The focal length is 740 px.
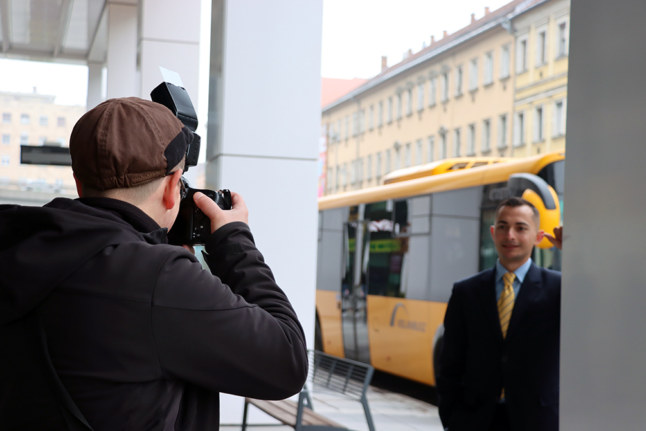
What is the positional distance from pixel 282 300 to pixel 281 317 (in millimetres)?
58

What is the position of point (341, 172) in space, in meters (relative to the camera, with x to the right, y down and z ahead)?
(1.85, -4.23, 72.88)

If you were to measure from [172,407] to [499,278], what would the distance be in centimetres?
272

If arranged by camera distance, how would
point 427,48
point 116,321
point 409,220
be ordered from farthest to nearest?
point 427,48
point 409,220
point 116,321

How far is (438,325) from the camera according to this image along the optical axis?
10305 mm

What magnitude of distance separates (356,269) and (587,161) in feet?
37.5

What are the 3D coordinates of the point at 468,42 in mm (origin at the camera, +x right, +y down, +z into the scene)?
(10441, -12404, 52906)

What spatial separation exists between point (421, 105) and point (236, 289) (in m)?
58.7

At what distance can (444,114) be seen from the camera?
5616 cm

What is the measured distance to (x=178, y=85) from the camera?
1931mm

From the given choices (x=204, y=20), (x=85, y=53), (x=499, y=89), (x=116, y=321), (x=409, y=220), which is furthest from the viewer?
(x=499, y=89)

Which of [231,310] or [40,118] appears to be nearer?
[231,310]

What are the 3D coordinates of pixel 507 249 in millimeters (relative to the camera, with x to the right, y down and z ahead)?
(974, 178, 3887)

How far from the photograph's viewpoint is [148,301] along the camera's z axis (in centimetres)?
135

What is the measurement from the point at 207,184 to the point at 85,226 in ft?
16.6

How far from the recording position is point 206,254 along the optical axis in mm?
1675

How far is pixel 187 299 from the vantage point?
53.7 inches

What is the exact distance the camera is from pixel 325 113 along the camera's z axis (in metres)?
74.3

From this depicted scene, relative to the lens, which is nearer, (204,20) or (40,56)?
(204,20)

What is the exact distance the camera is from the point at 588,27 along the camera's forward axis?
1.53 m

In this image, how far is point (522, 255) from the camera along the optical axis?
12.7 feet

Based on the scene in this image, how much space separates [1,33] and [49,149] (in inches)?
276

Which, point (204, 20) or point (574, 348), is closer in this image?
point (574, 348)
